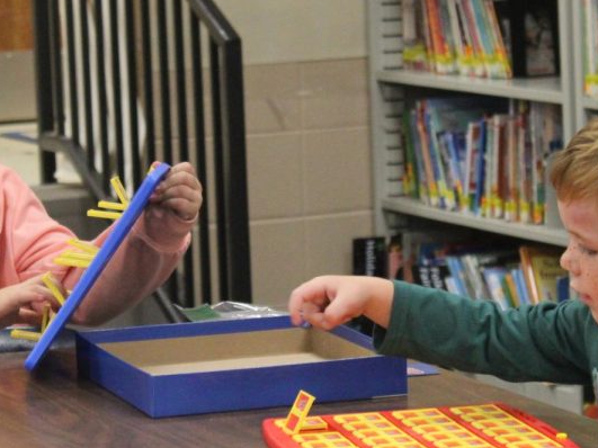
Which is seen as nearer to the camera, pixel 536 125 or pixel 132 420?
pixel 132 420

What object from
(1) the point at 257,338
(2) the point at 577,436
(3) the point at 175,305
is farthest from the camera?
(3) the point at 175,305

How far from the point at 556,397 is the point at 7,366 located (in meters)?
2.45

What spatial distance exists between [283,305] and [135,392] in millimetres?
2893

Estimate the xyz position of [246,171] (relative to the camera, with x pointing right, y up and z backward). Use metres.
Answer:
(-0.12, 0.12, -4.13)

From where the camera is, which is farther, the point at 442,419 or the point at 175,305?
the point at 175,305

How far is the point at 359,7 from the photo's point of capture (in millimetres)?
4807

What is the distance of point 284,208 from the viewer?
4780mm

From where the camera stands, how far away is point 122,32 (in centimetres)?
486

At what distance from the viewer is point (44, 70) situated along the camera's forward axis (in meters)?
4.52

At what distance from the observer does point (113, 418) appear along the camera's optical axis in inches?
73.8

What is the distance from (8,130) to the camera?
18.7ft

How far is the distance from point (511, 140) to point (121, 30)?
1.07 m

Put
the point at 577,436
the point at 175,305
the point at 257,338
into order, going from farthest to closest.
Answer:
the point at 175,305, the point at 257,338, the point at 577,436

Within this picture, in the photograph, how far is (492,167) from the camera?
459cm

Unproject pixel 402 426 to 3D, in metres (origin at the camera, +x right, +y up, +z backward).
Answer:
(0.10, -0.19, -1.74)

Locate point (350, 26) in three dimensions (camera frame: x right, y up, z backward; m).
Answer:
(0.13, 0.51, -4.80)

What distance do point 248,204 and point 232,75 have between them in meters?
0.68

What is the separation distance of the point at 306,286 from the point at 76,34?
2.71 metres

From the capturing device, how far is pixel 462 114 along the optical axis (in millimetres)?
4756

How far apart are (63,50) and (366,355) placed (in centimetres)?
286

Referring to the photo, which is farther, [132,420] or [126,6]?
[126,6]

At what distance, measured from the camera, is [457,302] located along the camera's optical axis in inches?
77.4
